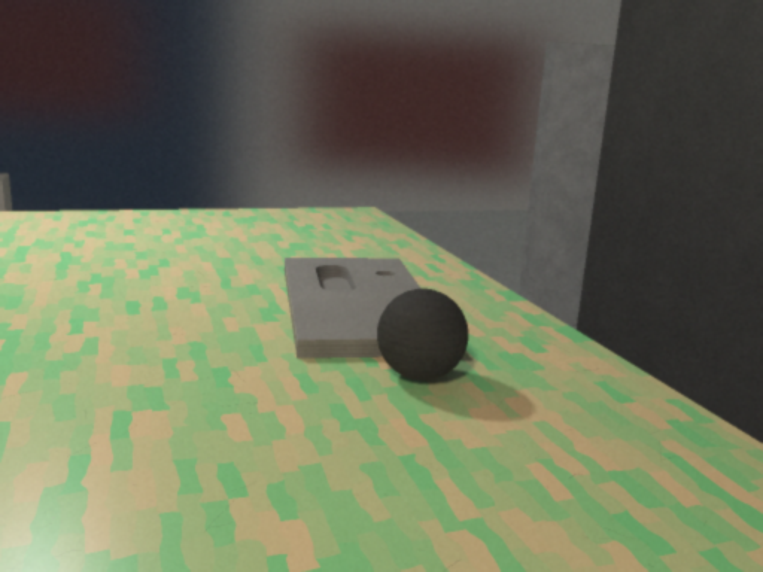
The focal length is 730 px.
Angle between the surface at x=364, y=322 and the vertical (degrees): 90
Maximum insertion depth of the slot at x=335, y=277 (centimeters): 1.1
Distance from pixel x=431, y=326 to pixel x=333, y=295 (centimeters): 15.9
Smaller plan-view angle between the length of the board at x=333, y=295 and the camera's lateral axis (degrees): 81
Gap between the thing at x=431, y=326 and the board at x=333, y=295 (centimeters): 0.8
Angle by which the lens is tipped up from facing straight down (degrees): 73
